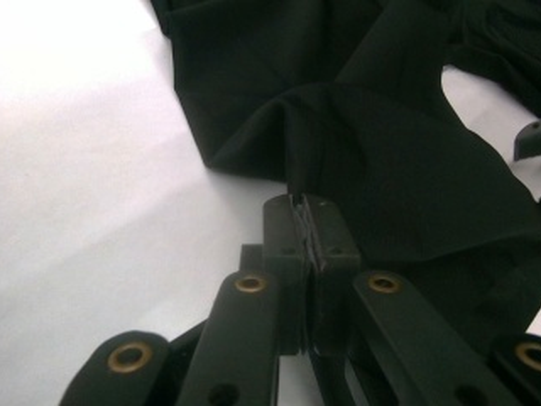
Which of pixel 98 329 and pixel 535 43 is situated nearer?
pixel 98 329

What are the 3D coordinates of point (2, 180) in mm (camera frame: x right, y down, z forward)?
(-106, -9, 141)

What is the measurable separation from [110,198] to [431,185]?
131mm

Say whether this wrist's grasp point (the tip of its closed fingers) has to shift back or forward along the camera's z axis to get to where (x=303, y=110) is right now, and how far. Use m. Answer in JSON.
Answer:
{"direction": "forward", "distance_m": 0.027}

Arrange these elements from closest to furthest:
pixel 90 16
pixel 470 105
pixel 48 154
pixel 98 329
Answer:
pixel 98 329 < pixel 48 154 < pixel 90 16 < pixel 470 105

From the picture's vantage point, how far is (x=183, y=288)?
0.460 ft

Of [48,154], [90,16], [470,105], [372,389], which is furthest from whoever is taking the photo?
[470,105]

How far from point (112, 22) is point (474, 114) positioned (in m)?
0.22

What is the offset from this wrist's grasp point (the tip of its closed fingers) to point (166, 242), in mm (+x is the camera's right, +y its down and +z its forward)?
(-48, 8, 33)

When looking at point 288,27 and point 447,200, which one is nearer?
point 447,200

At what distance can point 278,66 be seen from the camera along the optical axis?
0.20 metres

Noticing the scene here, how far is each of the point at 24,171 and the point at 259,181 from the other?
9.7 cm

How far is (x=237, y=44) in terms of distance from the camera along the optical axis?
0.20 m

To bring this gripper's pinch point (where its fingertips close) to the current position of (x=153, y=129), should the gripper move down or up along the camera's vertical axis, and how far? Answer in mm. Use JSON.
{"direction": "up", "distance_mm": 42}

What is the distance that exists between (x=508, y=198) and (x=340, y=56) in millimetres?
116

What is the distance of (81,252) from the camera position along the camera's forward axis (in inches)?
5.38

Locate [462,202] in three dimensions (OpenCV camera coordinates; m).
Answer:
(0.079, 0.000, 0.152)

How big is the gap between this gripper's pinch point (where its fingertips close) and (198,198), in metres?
0.06

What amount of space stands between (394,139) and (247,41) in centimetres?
10.1

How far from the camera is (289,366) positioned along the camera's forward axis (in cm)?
13.7

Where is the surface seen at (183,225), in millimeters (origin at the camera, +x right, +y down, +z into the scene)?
(-36, 9, 151)

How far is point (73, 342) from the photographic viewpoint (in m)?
0.12

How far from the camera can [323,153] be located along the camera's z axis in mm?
138

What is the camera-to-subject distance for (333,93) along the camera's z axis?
0.15 metres

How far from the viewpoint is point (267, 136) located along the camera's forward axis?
0.14 m

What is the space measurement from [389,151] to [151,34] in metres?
0.14

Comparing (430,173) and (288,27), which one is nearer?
(430,173)
